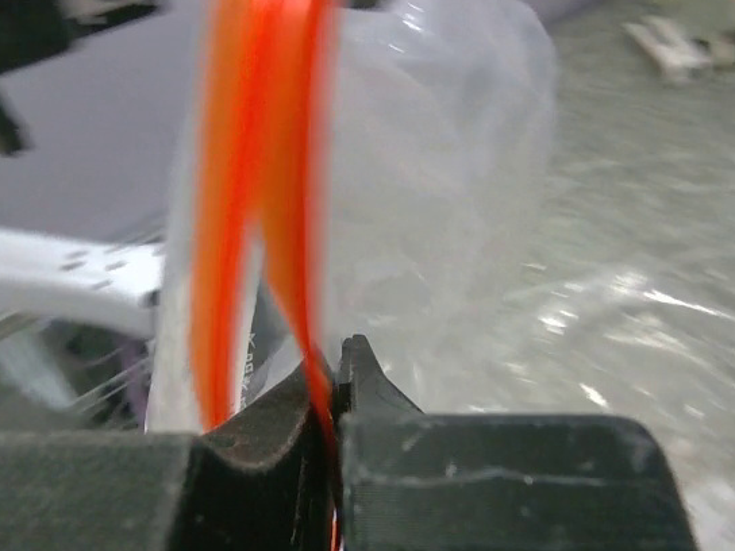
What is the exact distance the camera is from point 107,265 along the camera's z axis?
0.401 m

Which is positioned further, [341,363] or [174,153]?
[174,153]

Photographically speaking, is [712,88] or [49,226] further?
[49,226]

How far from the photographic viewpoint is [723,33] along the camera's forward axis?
1.759 feet

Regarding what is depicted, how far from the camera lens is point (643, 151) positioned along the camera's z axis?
542 mm

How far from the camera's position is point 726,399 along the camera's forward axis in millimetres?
386

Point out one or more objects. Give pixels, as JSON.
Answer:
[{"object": "orange strip", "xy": [253, 158]}]

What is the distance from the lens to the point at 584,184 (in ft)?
1.774

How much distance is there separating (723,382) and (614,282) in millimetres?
115

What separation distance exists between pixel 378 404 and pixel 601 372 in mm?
385

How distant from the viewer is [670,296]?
0.444 metres

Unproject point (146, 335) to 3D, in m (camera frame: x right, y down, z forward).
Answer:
(-0.174, 0.047, 0.415)

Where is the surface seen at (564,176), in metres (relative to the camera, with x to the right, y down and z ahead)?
(0.205, -0.104, 0.555)

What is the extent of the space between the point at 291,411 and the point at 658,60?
0.648 metres

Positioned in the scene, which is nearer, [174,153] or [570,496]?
[570,496]

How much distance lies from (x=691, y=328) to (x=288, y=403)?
431 mm

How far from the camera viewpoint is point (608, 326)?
444 millimetres

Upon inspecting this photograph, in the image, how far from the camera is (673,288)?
1.468 ft
